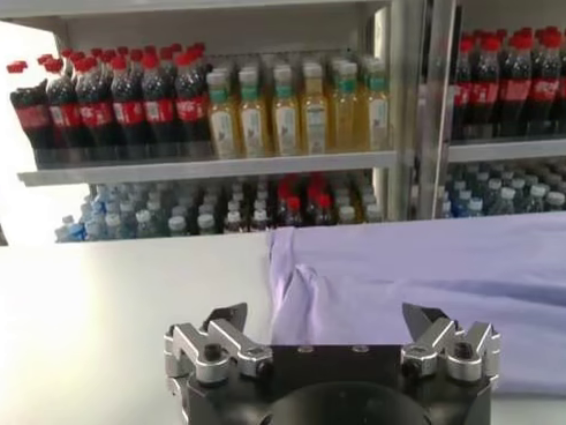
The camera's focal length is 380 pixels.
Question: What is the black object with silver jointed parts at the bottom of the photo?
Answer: It is a robot gripper.

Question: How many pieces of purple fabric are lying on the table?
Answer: One piece.

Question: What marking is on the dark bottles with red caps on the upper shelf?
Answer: They have red labels with white lettering.

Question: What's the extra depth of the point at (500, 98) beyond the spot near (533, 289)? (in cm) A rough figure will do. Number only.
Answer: 59

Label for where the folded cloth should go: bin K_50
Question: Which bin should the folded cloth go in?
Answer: The folded cloth should go in bin K_50.

